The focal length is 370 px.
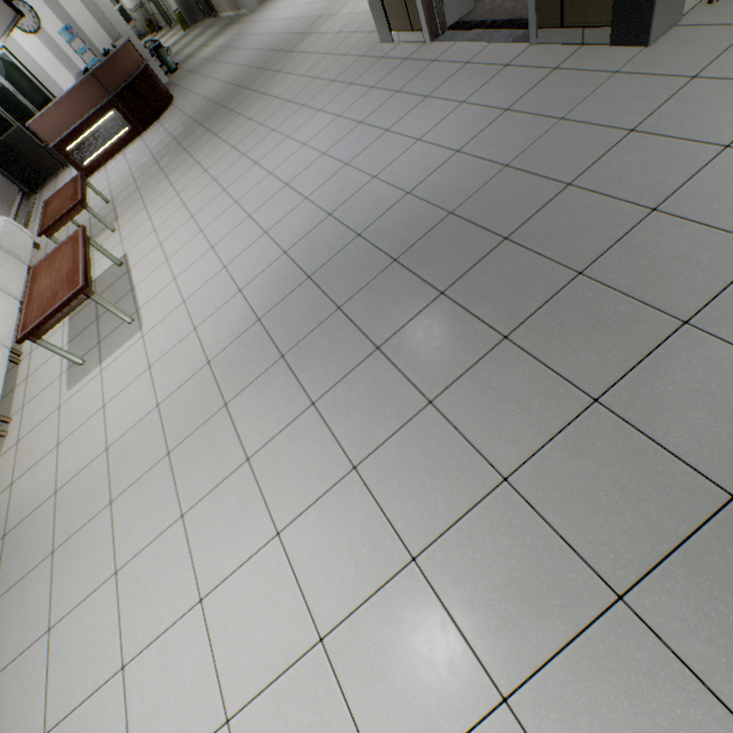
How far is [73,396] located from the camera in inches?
133

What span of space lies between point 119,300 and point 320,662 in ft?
13.5

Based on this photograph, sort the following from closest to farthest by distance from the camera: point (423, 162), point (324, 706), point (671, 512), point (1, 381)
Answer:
point (671, 512) < point (324, 706) < point (423, 162) < point (1, 381)

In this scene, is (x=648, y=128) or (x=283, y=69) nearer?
(x=648, y=128)

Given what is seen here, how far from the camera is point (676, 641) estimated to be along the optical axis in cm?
110

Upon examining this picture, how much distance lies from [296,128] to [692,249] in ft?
14.2

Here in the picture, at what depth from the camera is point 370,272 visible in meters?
2.54

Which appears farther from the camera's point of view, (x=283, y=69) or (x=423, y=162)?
(x=283, y=69)

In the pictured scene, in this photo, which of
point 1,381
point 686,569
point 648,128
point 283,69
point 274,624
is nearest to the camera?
point 686,569

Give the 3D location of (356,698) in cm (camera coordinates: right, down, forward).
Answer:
(-4, 123, 135)

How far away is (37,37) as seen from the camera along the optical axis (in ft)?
28.3

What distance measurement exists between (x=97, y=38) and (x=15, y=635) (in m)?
12.8

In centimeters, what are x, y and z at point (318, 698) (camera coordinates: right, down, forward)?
(-18, 127, 140)

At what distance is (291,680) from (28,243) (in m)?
8.07

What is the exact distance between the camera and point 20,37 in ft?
27.9

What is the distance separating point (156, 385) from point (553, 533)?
288 cm

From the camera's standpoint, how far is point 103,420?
298 cm

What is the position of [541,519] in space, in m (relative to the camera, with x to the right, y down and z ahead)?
(0.67, 0.58, 1.40)

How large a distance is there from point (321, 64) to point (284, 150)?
2150 mm

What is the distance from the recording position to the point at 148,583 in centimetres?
200

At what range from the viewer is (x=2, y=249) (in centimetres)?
557

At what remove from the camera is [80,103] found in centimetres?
726

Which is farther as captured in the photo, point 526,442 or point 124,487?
point 124,487
